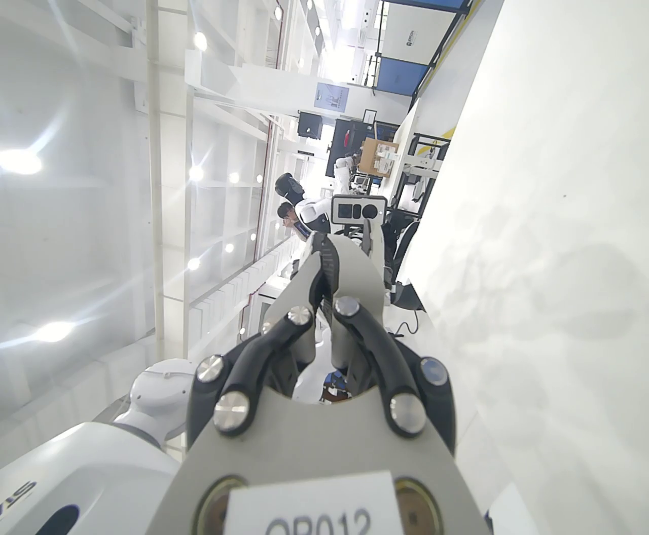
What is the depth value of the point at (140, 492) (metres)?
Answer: 0.27
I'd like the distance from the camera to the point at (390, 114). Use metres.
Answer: 3.63
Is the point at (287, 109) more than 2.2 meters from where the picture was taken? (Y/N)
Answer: Y
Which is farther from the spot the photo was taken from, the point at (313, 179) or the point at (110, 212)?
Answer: point at (313, 179)
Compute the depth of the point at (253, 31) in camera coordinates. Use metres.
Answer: 3.81
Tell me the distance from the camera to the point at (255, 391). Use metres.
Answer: 0.06
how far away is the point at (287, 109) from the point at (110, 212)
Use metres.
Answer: 2.82
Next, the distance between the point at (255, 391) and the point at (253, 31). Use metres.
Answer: 5.49
